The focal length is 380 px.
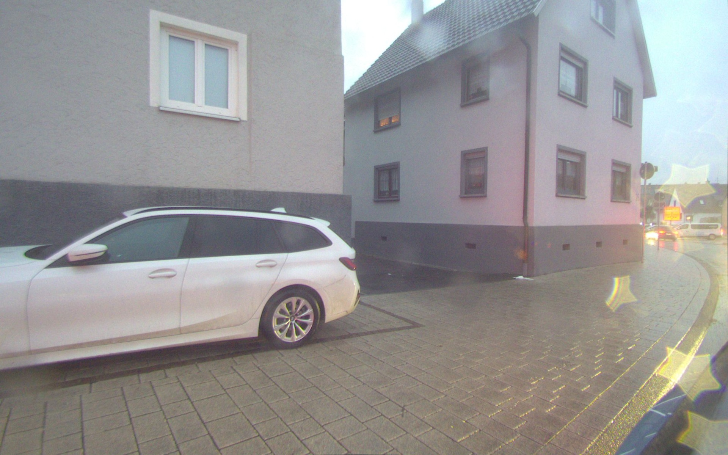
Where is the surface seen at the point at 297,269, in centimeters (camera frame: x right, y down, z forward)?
(-67, 47, 404)

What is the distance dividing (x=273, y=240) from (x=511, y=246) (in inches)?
326

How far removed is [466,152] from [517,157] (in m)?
1.85

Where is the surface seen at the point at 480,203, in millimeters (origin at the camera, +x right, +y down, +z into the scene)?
(3683, -578, 11407)

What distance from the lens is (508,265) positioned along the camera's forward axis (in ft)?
34.5

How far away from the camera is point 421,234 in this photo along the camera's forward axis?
43.5ft

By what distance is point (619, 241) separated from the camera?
13233mm

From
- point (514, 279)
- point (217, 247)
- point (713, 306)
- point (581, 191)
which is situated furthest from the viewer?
point (581, 191)

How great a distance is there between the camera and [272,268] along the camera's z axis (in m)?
3.91

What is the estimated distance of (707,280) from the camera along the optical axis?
10.2 m

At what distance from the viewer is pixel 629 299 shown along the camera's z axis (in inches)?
289

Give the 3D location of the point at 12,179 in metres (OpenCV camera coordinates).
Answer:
(-4.12, -0.50, 4.47)

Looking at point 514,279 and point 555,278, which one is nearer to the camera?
point 514,279

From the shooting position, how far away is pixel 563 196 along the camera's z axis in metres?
10.8

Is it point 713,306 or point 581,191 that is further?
point 581,191

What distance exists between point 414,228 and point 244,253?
10351 millimetres

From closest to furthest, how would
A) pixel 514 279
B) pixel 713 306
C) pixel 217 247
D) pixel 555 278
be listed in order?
pixel 217 247
pixel 713 306
pixel 514 279
pixel 555 278

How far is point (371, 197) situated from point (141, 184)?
11293 millimetres

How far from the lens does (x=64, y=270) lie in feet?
10.0

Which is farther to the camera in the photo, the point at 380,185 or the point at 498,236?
the point at 380,185

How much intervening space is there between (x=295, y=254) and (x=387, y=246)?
35.7ft

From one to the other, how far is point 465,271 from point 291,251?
7.42m

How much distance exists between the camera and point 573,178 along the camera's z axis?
11790 mm
